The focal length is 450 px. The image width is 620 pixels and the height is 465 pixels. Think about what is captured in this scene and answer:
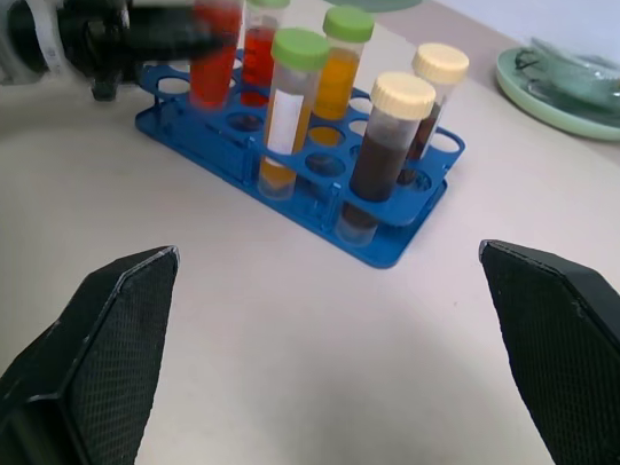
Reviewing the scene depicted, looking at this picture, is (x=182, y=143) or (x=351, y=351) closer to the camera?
(x=351, y=351)

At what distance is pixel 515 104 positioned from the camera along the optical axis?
522 mm

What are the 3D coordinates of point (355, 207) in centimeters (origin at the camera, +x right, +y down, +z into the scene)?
(2.8, -1.6, 28.6)

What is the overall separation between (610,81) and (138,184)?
1.565 ft

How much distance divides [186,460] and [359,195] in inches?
6.67

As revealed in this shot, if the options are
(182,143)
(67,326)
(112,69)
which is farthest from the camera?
(182,143)

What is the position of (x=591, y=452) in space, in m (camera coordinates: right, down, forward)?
(0.042, 0.033, 0.069)

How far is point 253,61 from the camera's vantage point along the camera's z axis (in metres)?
0.35

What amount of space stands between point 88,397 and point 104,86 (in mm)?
280

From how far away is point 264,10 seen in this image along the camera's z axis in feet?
1.03

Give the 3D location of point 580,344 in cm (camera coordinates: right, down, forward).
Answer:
(4.1, 1.7, 7.1)

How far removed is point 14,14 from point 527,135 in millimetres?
458

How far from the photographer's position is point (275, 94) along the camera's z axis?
26.9 cm

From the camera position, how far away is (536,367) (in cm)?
8.2

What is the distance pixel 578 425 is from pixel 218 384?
184 mm

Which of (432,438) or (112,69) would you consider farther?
(112,69)

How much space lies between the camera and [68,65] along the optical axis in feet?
0.89

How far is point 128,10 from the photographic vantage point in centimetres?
26.7

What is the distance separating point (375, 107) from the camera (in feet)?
0.81

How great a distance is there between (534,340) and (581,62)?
51.3cm

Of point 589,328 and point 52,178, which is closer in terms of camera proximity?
point 589,328

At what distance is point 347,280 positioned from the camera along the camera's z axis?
293mm

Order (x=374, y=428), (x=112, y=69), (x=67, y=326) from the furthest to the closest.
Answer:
(x=112, y=69) > (x=374, y=428) > (x=67, y=326)
